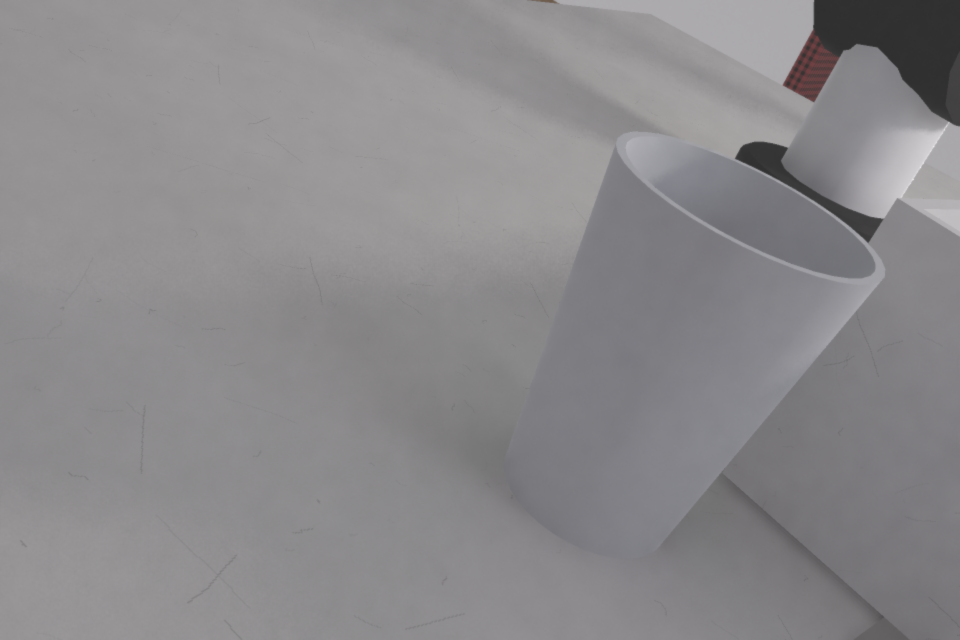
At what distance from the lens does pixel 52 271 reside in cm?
34.1

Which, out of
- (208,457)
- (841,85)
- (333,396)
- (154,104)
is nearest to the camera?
(208,457)

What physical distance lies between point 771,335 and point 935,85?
1.399 feet

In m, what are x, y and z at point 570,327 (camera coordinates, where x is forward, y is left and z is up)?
(0.308, -0.027, -0.002)

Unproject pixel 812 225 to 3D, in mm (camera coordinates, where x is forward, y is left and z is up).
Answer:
(330, -104, 30)

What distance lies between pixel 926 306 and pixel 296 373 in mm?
206

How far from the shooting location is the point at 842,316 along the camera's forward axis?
11.19 inches

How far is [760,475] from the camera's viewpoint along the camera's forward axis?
0.385 m

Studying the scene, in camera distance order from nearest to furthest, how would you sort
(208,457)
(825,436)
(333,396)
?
(208,457)
(333,396)
(825,436)

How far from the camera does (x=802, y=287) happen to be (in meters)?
0.269

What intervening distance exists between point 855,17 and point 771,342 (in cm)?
45.9

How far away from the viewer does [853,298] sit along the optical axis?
0.280m

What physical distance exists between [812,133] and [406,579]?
1.690 feet

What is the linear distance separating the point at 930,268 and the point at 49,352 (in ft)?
0.897

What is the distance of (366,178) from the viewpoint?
50.8 cm

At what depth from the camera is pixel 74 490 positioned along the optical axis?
264 mm

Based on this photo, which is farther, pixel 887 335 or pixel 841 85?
pixel 841 85

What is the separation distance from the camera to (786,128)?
40.36 inches

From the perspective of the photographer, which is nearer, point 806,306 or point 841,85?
point 806,306

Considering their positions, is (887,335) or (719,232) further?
(887,335)

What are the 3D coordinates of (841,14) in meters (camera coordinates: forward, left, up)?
(0.672, -0.231, 0.196)

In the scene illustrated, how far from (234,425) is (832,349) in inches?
7.96

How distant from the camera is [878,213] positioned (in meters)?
0.696
